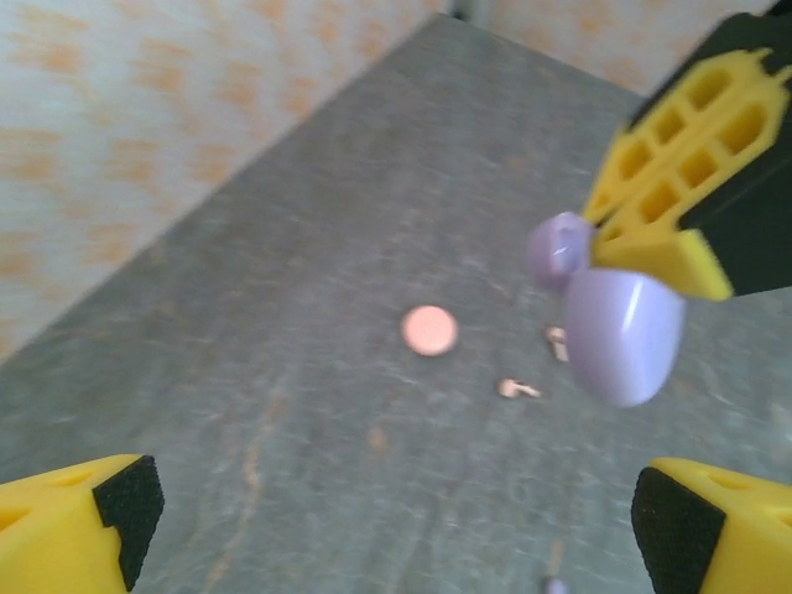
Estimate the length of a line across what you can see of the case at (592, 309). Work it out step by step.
True size ≈ 4.8 cm
Edges: (527, 258), (670, 371)
Size in the image = √((670 - 527)² + (371 - 258)²) = 182 px
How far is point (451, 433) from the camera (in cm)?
43.2
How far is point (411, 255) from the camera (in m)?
0.527
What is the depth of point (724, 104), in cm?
12.0
